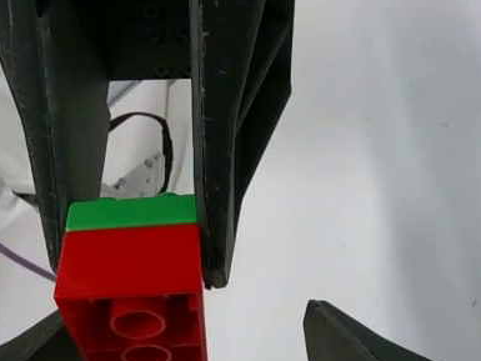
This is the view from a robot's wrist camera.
**Question:** Relative to the gripper, is the red lego @ <128, 290> on the right or the left in this photo?
**Answer:** left

**Question:** Hey, the place where the red lego @ <128, 290> is: how would the green brick @ <166, 209> have to move to get there, in the camera's left/right, up/down and forward/back? (Unit: inches) Count left and up and forward as positive.
**Answer:** 0.3, -0.7, -0.6

